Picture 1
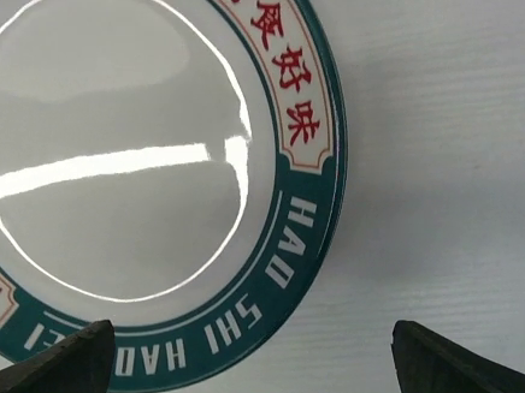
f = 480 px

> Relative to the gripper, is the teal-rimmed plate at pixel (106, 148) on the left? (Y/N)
Y
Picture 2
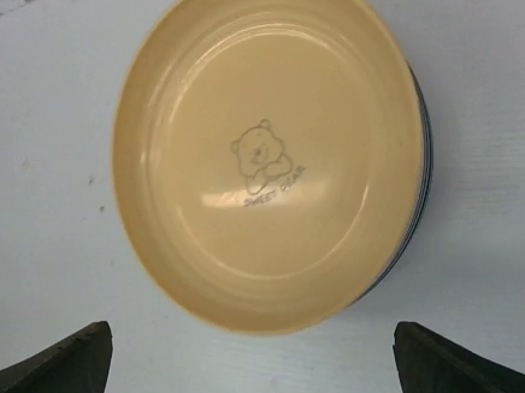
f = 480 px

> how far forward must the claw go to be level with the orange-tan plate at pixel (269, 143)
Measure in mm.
142
